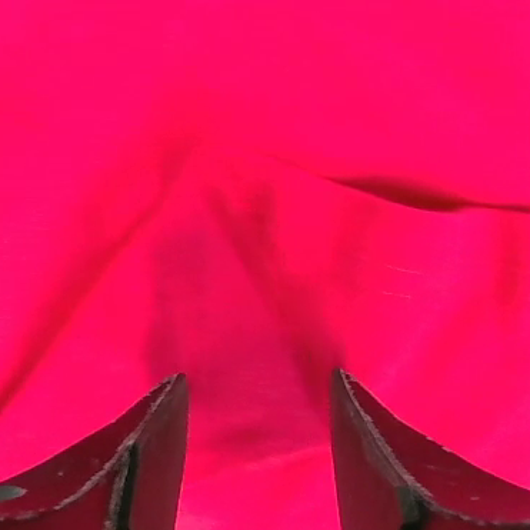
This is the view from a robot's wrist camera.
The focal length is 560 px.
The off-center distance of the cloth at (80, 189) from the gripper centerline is 4.4 cm left.
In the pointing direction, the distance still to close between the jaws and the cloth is 3.5 cm.
